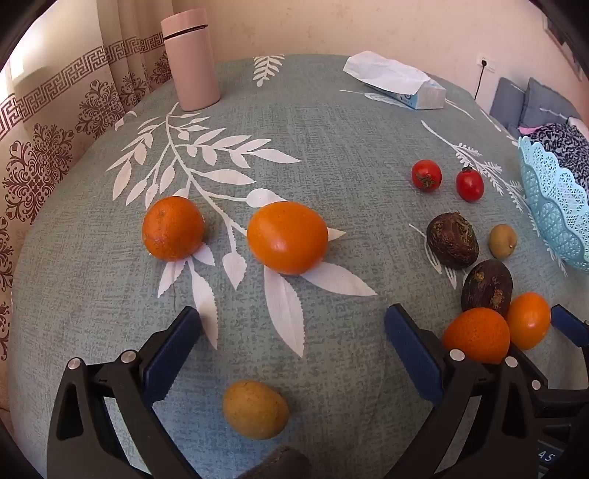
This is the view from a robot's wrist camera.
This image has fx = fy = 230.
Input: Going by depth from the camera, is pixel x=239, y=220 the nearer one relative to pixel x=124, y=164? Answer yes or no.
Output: yes
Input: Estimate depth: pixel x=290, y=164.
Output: about 0.180 metres
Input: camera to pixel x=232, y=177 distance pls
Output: about 0.172 metres
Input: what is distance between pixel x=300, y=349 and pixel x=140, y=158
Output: about 0.238 metres
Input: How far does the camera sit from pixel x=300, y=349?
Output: about 0.100 metres
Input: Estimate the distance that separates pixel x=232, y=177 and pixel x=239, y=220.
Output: about 0.048 metres
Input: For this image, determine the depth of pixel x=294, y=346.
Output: about 0.101 metres
